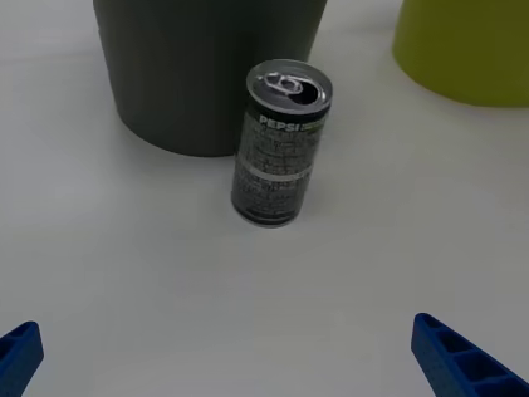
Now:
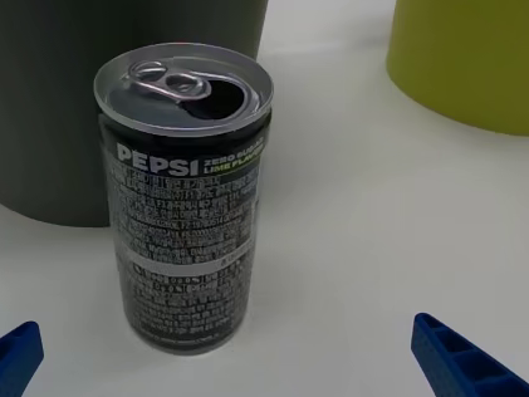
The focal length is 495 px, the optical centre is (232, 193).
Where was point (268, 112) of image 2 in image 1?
[330, 103]
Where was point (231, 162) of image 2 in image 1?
[313, 125]
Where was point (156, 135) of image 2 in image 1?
[282, 112]
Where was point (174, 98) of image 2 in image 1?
[285, 92]
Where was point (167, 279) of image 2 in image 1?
[270, 183]
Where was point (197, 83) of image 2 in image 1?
[295, 84]
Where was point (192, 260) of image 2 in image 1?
[285, 173]
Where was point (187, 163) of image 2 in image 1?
[294, 125]
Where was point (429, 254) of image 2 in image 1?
[408, 181]
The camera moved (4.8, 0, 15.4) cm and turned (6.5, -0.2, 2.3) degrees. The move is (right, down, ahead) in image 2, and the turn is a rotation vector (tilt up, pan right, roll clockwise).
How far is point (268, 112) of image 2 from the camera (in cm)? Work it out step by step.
In image 1: (330, 103)
Lens distortion: small
Without the rotation = (330, 103) rotated by (-6.5, 0.2, -2.3) degrees = (328, 156)
Shift in x = 328 - 268 = 60 px
Pixels from centre = 328 - 232 = 96 px
Depth = (focal length * move right - pixels from centre * move ahead) / shift = (495 * 4.8 - 96 * 15.4) / 60 = (2376 - 1478.4) / 60 = 897.6 / 60 = 15.0 cm
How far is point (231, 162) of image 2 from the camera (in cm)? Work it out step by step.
In image 1: (313, 125)
Lens distortion: small
Without the rotation = (313, 125) rotated by (-6.5, 0.2, -2.3) degrees = (312, 178)
Shift in x = 312 - 231 = 81 px
Pixels from centre = 312 - 232 = 80 px
Depth = (focal length * move right - pixels from centre * move ahead) / shift = (495 * 4.8 - 80 * 15.4) / 81 = (2376 - 1232) / 81 = 1144 / 81 = 14.1 cm
